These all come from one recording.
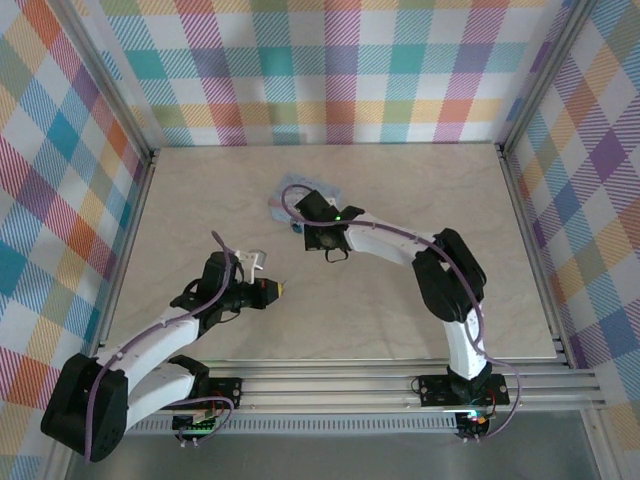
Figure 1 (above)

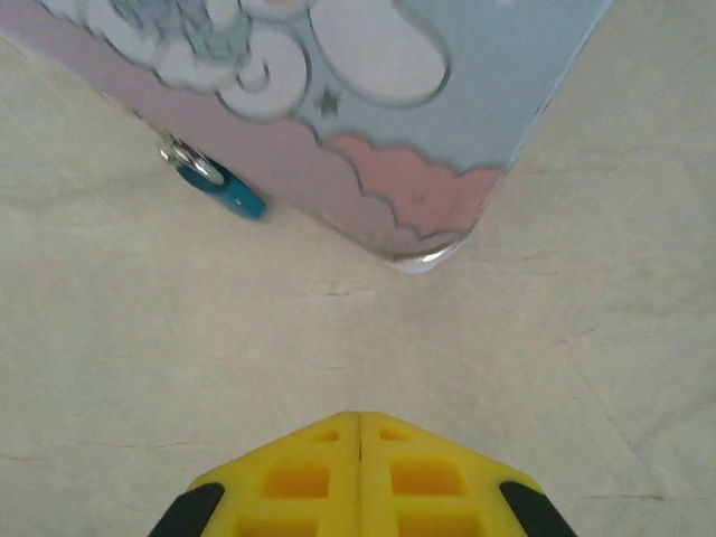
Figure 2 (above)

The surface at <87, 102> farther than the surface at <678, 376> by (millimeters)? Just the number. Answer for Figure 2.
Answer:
40
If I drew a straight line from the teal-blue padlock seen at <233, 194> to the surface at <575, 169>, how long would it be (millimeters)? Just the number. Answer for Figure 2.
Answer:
119
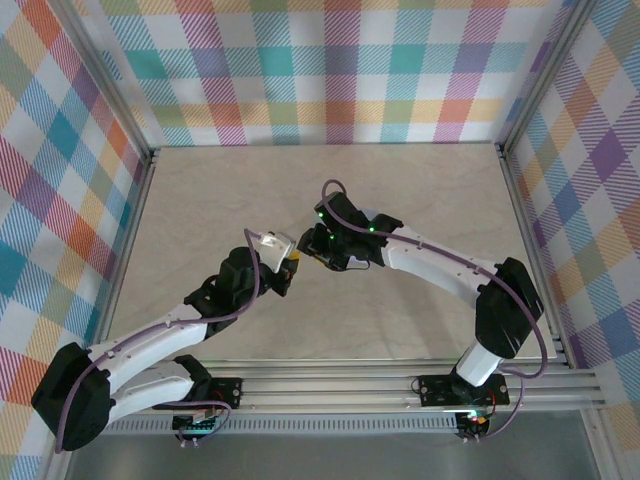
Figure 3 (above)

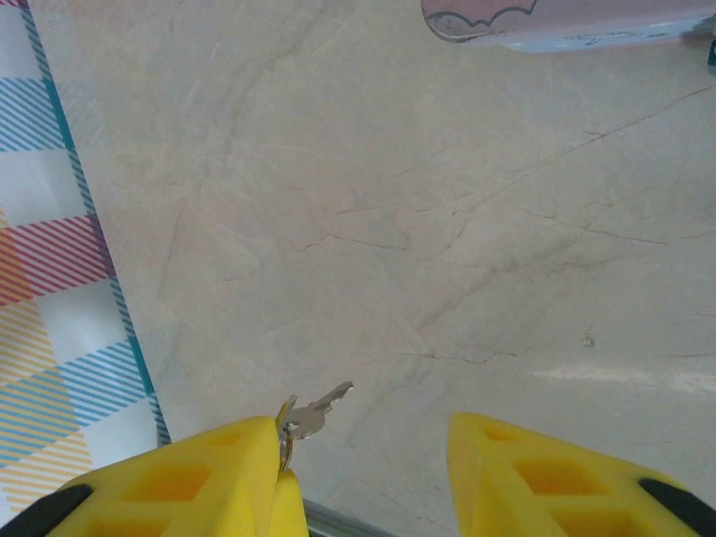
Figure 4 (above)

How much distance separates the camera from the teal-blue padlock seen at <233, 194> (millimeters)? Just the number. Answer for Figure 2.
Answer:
144
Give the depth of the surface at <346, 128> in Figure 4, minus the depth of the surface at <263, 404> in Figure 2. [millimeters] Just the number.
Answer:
96
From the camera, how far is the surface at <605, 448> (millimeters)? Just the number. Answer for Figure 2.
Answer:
147
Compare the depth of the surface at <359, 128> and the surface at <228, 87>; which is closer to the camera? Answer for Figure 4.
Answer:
surface at <359, 128>
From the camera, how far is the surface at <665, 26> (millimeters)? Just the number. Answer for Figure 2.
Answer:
154
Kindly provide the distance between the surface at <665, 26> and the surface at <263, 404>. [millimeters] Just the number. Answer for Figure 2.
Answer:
199
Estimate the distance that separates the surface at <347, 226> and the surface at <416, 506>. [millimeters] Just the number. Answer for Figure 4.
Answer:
203
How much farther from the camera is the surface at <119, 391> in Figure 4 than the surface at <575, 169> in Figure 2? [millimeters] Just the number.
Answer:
432
